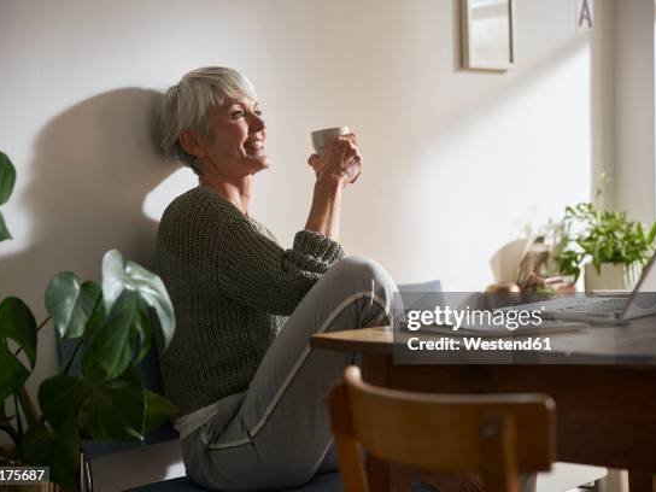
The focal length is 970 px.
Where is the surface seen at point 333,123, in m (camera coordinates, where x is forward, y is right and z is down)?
(2.79, 0.02, -0.35)

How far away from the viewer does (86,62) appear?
213 cm

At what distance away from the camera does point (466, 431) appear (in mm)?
952

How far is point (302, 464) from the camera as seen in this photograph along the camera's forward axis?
74.0 inches

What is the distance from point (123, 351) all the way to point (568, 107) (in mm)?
2594

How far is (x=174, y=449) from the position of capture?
7.50ft

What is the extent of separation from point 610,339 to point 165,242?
3.36 ft

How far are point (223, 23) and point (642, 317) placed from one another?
130 cm

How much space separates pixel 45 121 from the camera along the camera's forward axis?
205 cm

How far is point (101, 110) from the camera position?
2.15 meters

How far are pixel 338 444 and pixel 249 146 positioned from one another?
127 centimetres

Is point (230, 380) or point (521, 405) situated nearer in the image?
point (521, 405)

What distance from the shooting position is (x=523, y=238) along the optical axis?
347cm

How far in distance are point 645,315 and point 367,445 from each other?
831 millimetres

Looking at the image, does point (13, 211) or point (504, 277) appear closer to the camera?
point (13, 211)

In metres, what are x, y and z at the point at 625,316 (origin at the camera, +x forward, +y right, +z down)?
(1.65, 0.51, 0.12)

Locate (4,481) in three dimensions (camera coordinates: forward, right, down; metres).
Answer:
(1.68, -0.56, 0.41)

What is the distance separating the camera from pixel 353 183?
283 cm

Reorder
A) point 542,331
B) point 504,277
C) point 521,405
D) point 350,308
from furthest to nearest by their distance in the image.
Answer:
point 504,277, point 350,308, point 542,331, point 521,405

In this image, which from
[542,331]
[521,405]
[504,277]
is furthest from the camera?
[504,277]

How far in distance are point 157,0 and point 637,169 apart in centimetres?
225

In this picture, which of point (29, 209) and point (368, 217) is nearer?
point (29, 209)

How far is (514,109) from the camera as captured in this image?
3.42 m
